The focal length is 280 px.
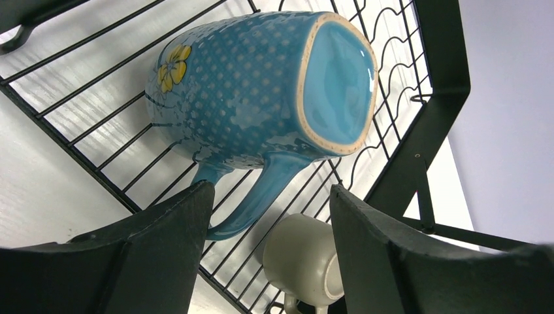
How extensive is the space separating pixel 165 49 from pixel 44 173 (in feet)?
0.314

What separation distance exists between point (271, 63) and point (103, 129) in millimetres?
124

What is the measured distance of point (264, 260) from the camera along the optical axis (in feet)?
0.751

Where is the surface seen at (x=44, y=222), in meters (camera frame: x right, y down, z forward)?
(-0.129, 0.035, 0.156)

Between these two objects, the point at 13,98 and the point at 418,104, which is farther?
the point at 418,104

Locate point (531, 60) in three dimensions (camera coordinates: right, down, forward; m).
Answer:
(0.356, -0.139, 0.389)

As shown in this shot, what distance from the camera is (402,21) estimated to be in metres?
0.403

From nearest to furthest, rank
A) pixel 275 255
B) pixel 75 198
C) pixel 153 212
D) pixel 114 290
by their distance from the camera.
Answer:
pixel 114 290, pixel 153 212, pixel 75 198, pixel 275 255

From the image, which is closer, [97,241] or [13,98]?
[97,241]

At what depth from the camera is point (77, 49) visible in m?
0.158

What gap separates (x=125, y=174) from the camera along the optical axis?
0.592 ft

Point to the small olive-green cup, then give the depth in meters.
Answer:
(304, 258), 0.205 meters

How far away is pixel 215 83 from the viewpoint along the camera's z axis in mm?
115

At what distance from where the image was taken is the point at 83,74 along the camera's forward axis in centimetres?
16.0

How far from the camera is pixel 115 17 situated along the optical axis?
0.167 metres

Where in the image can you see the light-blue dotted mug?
(248, 91)

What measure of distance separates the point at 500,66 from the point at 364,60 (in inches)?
17.21

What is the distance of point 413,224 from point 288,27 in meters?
0.239

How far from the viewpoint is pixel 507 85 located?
43.1 centimetres
